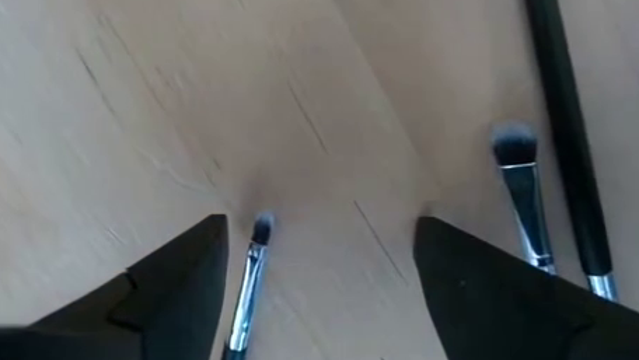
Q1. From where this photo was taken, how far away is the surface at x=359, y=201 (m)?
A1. 0.107

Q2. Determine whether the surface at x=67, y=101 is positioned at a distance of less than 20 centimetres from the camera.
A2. yep

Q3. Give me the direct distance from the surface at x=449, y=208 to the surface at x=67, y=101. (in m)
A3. 0.093

